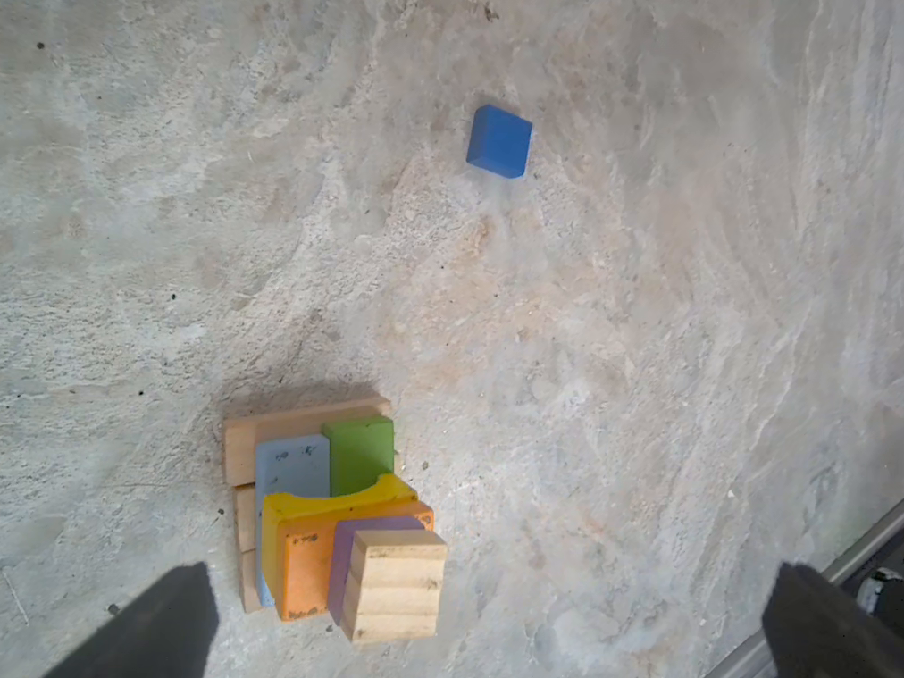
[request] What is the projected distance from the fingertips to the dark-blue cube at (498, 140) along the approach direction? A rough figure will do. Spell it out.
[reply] twenty-six centimetres
